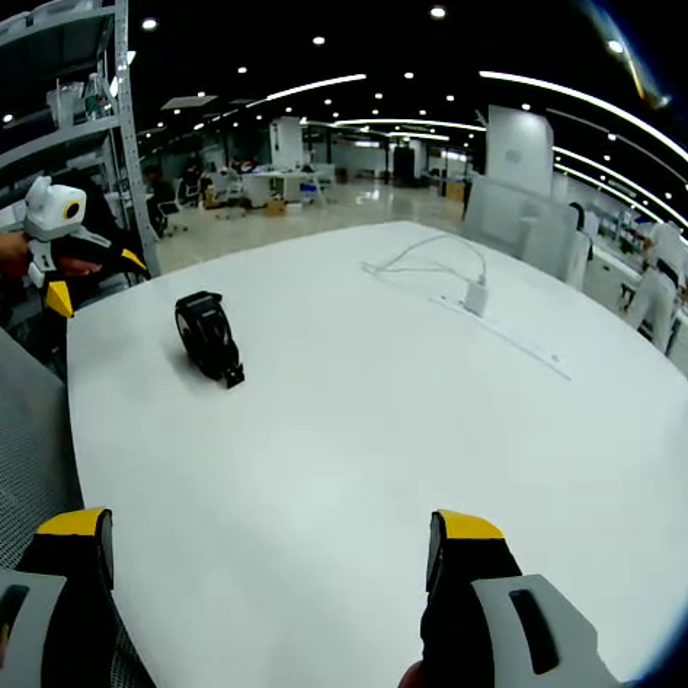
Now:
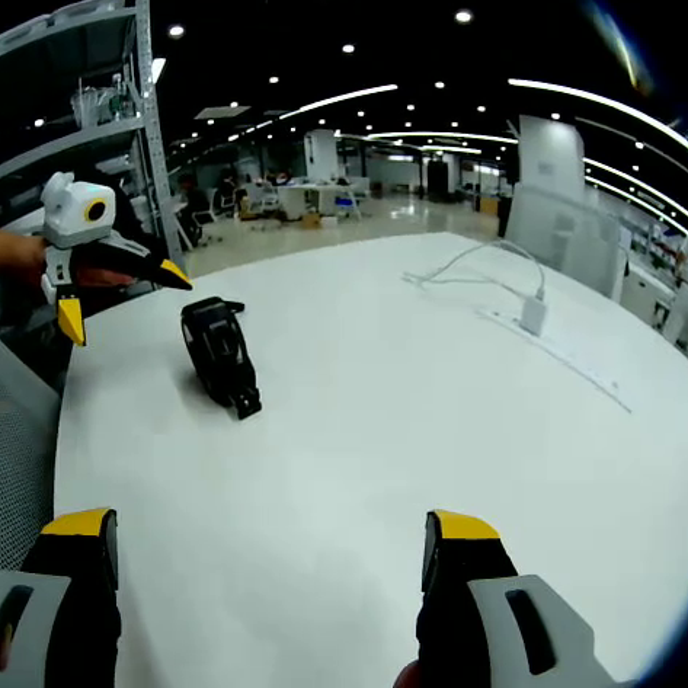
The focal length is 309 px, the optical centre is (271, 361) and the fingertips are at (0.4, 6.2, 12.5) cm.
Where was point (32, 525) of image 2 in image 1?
[57, 500]
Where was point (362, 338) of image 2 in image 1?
[326, 321]
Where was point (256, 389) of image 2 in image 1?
[240, 363]
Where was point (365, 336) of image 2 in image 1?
[329, 320]
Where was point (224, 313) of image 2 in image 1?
[212, 304]
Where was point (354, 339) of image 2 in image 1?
[319, 322]
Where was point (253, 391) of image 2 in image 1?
[237, 365]
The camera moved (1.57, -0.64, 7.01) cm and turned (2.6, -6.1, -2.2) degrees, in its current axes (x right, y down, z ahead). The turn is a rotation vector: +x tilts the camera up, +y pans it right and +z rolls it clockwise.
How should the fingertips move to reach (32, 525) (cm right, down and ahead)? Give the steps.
In image 1: (57, 500)
Lens distortion: too large to triangulate
Depth by eye ≈ 18.5 cm
Right of the camera ≈ -21.5 cm
Down from the camera ≈ 14.8 cm
Offset = (right, down, depth) - fingertips = (-21.5, 14.8, 18.5) - (0.4, 6.2, 12.5) = (-21.9, 8.6, 6.0) cm
Is that point where the fingertips would close? no
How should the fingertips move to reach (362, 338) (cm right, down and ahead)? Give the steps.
In image 1: (326, 321)
Lens distortion: small
With the camera's turn undone = (326, 321) rotated by (-2.6, 6.1, 2.2) degrees = (362, 337)
Shift in y = 337 - 338 = -1 px, too small to triangulate
Depth by eye ≈ 33.9 cm
Right of the camera ≈ 10.3 cm
Down from the camera ≈ -2.6 cm
Offset = (right, down, depth) - fingertips = (10.3, -2.6, 33.9) - (0.4, 6.2, 12.5) = (9.9, -8.8, 21.4) cm
Is that point where the fingertips would close? no
